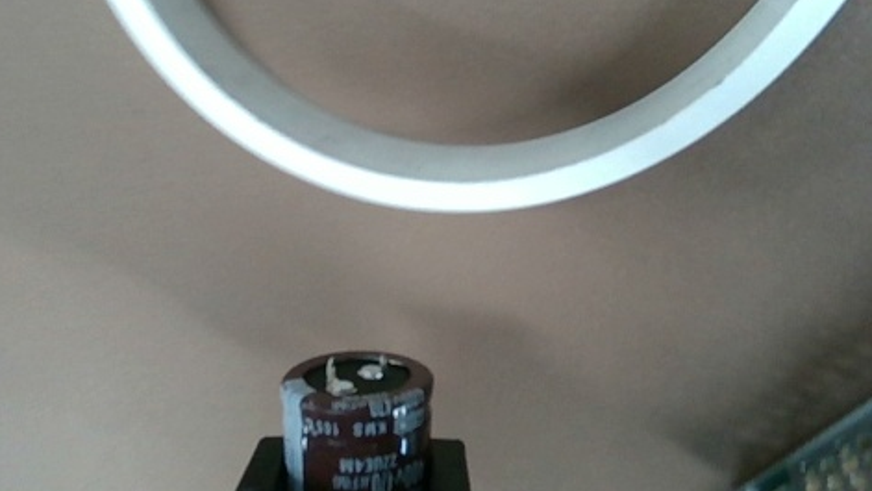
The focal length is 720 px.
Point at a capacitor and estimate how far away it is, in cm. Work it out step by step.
Position in the image: (356, 486)
Opposite edges: (289, 488), (428, 488)
Size in pixels = 428 - 289 = 139 px
Actual size: about 2.7 cm
Depth = focal length * actual size / size in pixels = 720 * 2.7 / 139 = 14.0 cm
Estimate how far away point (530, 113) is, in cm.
16.8
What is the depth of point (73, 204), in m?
0.207
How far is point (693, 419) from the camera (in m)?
0.191
